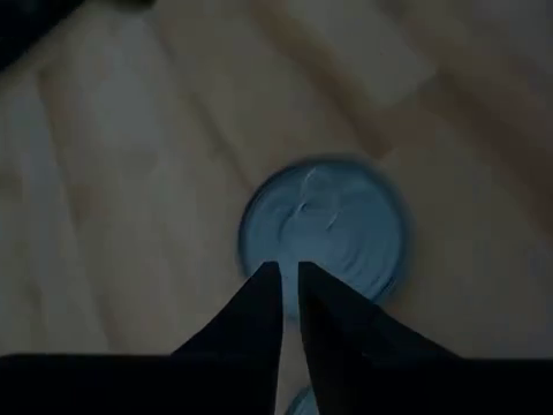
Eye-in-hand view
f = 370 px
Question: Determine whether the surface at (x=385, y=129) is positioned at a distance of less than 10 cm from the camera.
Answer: No

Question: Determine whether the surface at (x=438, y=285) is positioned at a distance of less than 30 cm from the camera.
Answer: Yes

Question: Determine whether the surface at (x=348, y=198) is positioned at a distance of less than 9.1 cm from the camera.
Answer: No

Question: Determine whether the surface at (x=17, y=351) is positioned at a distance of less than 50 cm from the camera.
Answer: Yes

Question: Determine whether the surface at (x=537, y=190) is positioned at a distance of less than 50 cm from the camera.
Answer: Yes

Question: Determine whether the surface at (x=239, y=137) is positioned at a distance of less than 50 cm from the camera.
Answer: Yes

